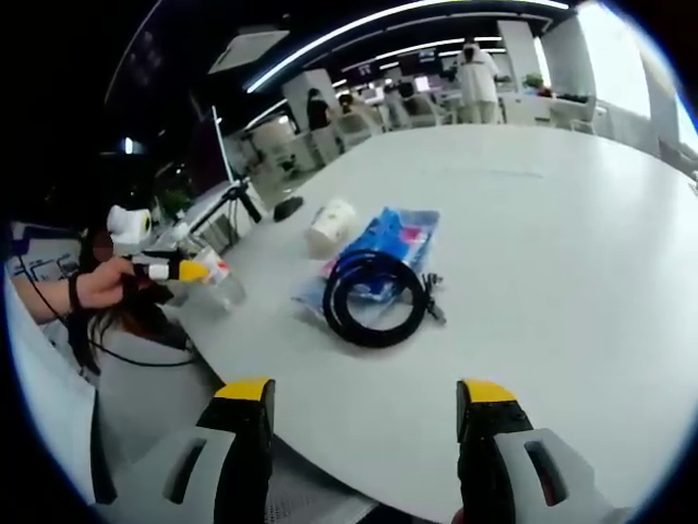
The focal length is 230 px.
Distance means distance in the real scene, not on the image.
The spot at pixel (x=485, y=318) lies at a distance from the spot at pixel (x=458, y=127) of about 37.6 inches.
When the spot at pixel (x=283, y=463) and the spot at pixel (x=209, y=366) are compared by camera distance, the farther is the spot at pixel (x=209, y=366).
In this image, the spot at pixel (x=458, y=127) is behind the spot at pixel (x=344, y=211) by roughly 16.8 inches.
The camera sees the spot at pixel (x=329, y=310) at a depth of 9.4 inches.
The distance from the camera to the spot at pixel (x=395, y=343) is 8.6 inches.
